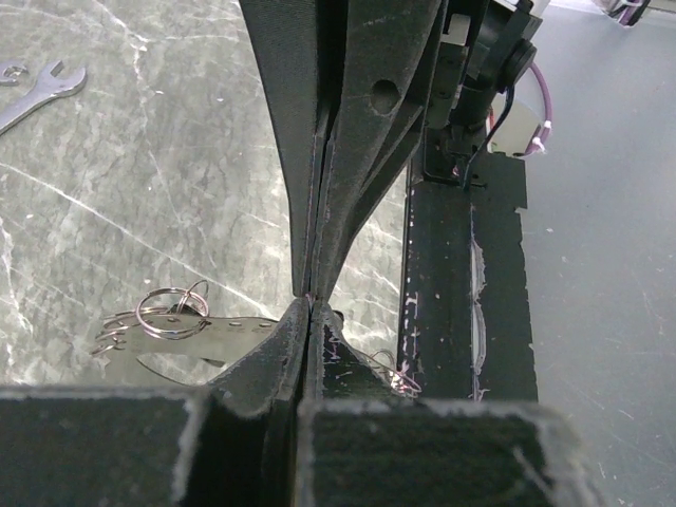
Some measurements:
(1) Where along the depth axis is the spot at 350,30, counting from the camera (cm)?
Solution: It's 11.0 cm away.
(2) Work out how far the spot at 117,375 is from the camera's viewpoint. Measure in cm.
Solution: The depth is 35.6 cm.
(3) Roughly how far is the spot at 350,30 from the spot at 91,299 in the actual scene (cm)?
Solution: Best guess: 35.8 cm.
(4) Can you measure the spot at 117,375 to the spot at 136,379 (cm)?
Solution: I get 1.6 cm.
